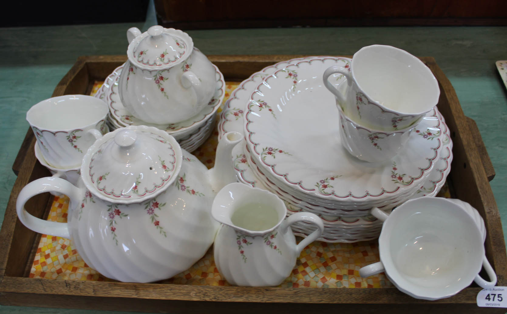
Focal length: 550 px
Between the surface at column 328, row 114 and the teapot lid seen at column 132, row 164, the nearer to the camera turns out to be the teapot lid seen at column 132, row 164.
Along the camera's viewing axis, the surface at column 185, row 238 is 58.8 cm out.
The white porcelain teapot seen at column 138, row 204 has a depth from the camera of 55.4 cm.
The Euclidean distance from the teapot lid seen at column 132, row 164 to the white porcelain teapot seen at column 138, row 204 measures 4.2 cm.
